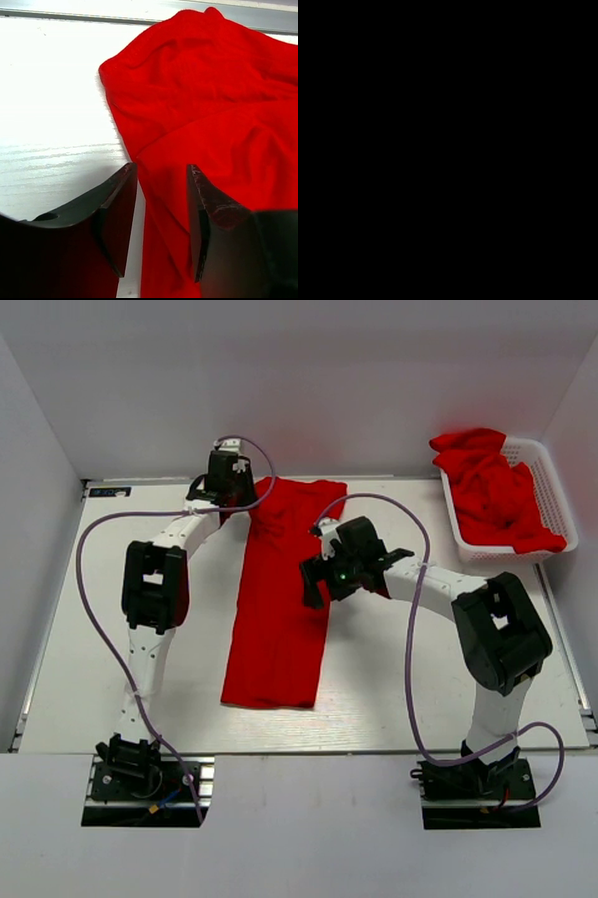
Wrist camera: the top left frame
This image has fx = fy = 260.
Input: Relative to my gripper, is the metal rail at (62, 4) on the left or the right? Reply in plain English.
Output: Pretty sure it's left.
Input: Forward gap along the tool axis between gripper tips and the metal rail at (62, 4)? Reply in plain English.
Output: 0.116 m from the fingertips.
